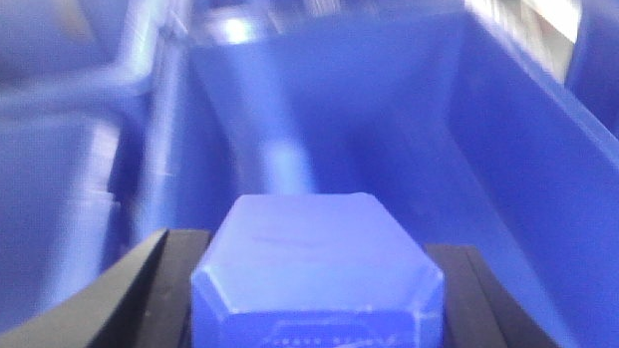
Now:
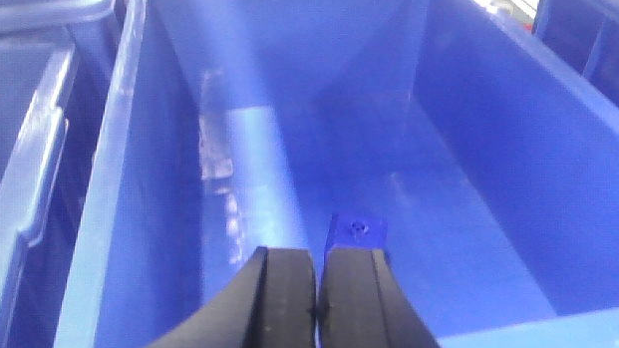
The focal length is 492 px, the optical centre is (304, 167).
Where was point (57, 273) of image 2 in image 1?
out of view
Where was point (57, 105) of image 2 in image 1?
[106, 188]
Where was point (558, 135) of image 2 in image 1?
[594, 208]
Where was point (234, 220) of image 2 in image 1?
hidden
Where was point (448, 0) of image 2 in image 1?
[480, 47]
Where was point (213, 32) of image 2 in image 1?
[248, 82]
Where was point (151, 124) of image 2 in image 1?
[192, 194]
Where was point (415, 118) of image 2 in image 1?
[448, 157]
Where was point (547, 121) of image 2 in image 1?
[583, 191]
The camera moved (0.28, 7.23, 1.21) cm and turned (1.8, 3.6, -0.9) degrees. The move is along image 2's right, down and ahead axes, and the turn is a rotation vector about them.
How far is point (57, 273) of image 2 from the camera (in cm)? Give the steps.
Same point in image 1: out of view, so can't triangulate
Depth ≈ 31.1 cm
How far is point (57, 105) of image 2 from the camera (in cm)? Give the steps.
Same point in image 1: (106, 188)
Lens distortion: small
Without the rotation = (106, 188) rotated by (-1.8, -3.6, 0.9) degrees = (68, 201)
Disparity in y = 201 - 105 = 96 px
Pixels from centre = 201 - 167 = 34 px
Depth = (focal length * move down - pixels from centre * move ahead) / disparity = (492 * 7.23 - 34 * 1.21) / 96 = (3557.16 - 41.14) / 96 = 3516.02 / 96 = 36.6 cm
